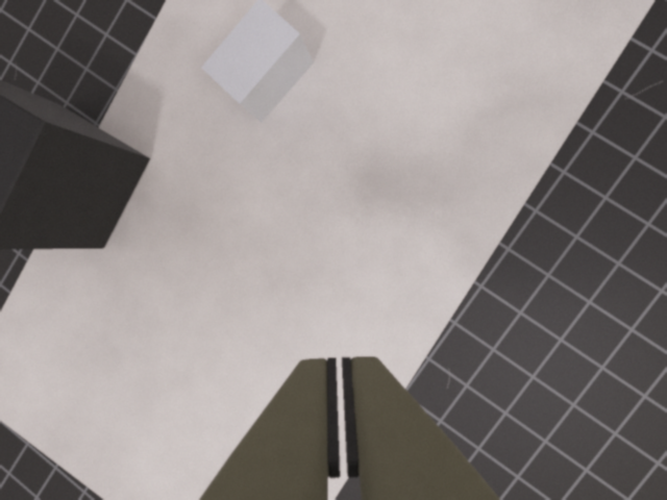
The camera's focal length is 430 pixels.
the block near <260, 60> z distance from camera ... 19.8cm
the box near <59, 176> z distance from camera ... 18.9cm
the point at <586, 271> camera depth ... 20.9cm
